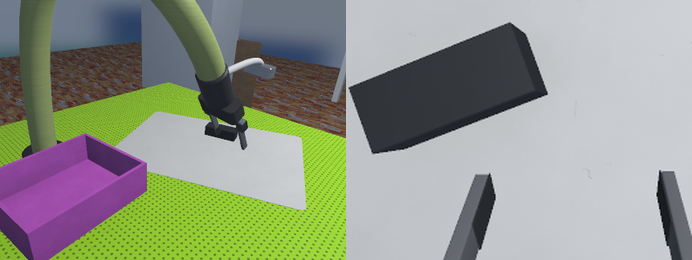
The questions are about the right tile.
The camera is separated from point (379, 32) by 205 mm.
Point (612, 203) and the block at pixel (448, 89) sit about 91 mm from each other.
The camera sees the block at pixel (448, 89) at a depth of 168 mm.
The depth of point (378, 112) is 178 mm.
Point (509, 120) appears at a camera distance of 187 mm.
